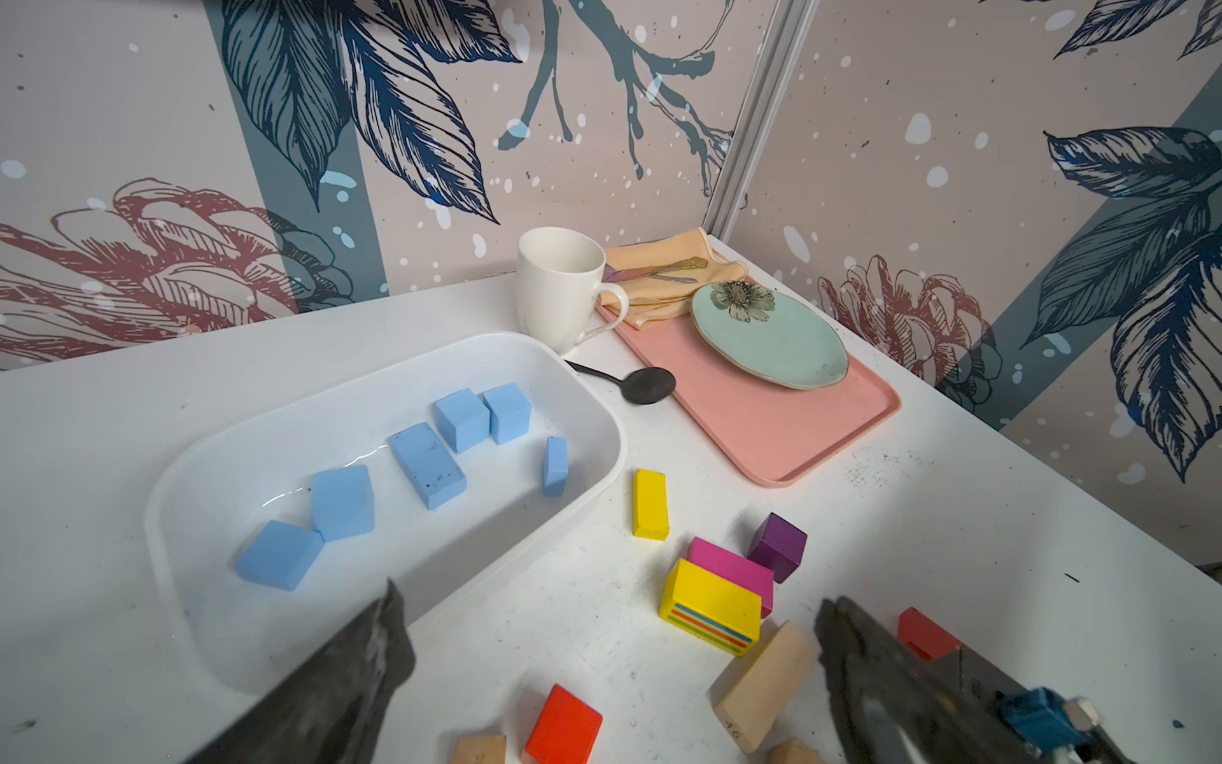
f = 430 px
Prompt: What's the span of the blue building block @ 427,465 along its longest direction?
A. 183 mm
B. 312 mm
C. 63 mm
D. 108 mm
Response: C

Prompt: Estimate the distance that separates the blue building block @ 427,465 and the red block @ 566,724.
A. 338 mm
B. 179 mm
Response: B

